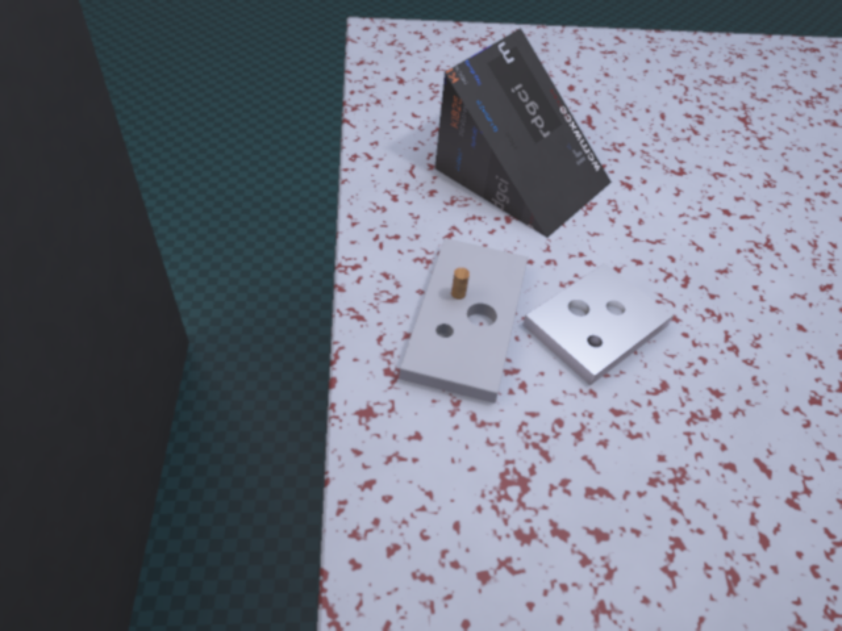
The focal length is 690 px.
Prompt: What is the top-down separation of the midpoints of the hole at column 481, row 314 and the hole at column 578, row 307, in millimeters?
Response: 76

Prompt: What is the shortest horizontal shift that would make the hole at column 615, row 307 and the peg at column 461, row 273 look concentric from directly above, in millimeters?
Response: 122

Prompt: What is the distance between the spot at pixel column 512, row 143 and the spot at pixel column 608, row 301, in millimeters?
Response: 162

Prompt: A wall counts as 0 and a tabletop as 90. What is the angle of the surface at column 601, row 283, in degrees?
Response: 90

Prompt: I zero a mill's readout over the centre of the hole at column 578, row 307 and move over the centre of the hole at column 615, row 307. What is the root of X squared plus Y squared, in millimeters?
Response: 29

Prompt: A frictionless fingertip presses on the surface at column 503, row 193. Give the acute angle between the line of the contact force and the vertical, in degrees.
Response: 90

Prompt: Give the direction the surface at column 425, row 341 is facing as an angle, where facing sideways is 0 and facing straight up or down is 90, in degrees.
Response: 90

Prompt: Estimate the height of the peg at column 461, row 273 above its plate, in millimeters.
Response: 24

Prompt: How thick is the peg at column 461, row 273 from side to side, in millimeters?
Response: 12

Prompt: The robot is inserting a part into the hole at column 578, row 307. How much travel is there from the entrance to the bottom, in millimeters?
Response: 10

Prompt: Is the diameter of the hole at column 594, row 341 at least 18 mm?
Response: no

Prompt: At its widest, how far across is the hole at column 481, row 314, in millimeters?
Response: 23

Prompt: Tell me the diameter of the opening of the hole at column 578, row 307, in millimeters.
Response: 17

